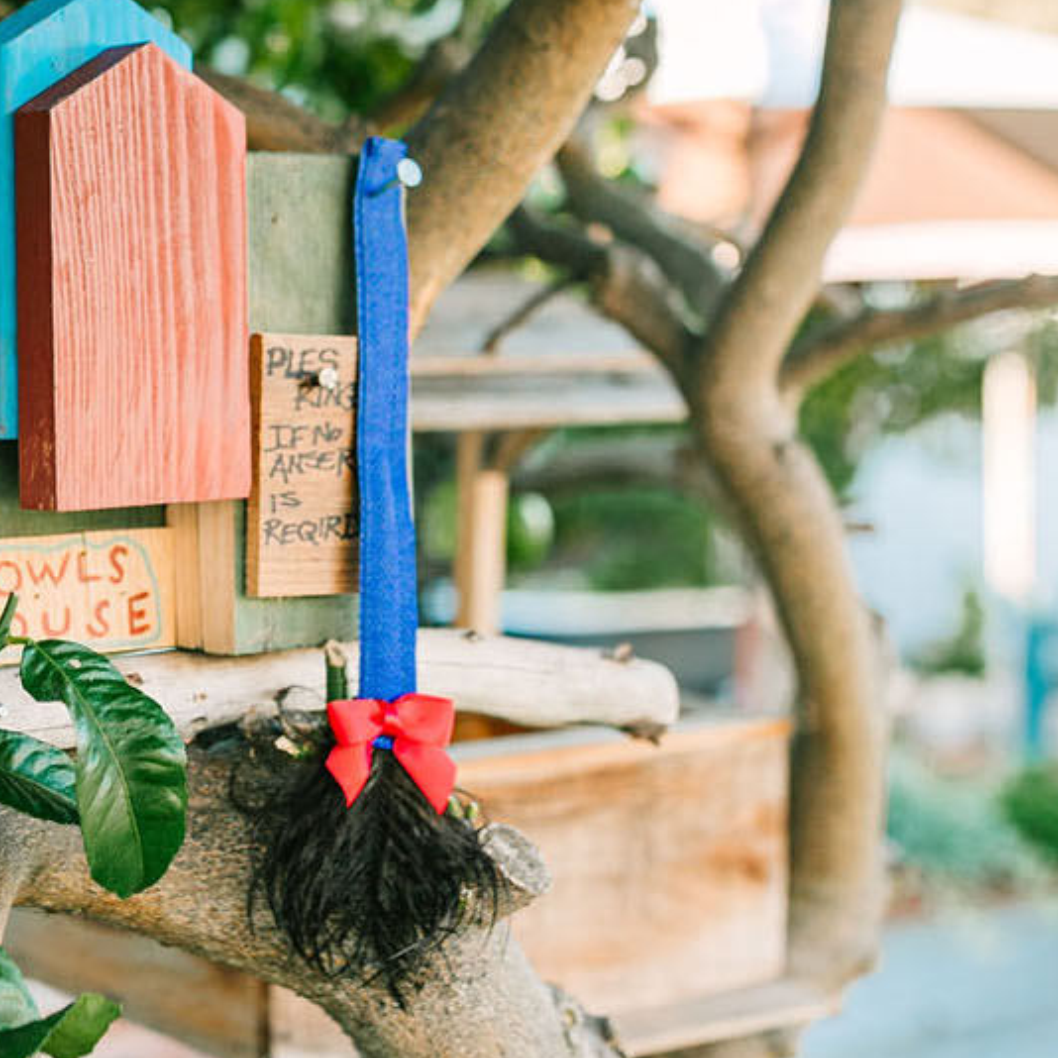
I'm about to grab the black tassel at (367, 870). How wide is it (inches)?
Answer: Close to 3.0 inches.
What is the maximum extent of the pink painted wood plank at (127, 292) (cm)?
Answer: I'd say 13.2 centimeters.
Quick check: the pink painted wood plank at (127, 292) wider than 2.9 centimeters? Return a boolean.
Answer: true
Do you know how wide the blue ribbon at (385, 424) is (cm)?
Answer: Somewhere near 1.6 centimeters.
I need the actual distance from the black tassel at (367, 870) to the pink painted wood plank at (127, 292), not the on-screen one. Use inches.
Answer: roughly 7.1 inches
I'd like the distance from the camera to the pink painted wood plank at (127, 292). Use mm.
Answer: 922 millimeters, roughly.
